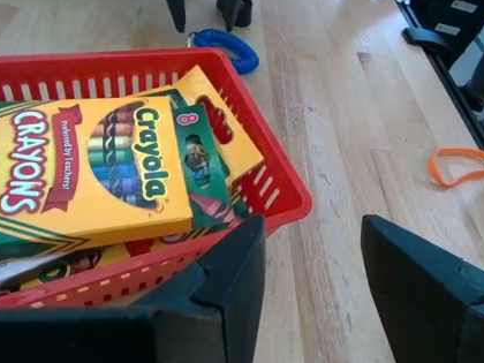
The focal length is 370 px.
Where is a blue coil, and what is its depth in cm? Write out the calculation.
Pixel: (217, 38)
Edge pixels: (201, 31), (256, 67)
Size in the image = √((256 − 201)² + (67 − 31)²) = 66 px
Actual size ≈ 5.2 cm
Depth = focal length × actual size / size in the image = 370 × 5.2 / 66 = 29.2 cm
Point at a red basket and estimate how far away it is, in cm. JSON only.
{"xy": [97, 75], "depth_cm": 18.3}
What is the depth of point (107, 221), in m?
0.137
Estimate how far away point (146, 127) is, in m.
0.168
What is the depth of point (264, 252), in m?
0.095
